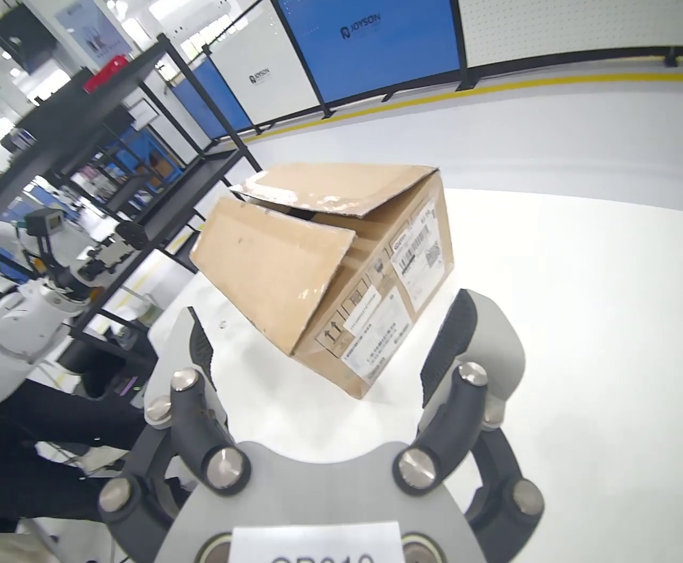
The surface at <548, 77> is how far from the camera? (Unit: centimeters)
152.3 centimeters
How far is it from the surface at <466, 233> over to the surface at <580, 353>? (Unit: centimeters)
20.9 centimeters
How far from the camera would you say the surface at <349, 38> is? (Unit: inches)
82.7 inches
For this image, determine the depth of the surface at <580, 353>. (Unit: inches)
9.9 inches
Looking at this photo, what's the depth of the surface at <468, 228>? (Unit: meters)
0.396 meters
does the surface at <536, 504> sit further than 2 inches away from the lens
yes
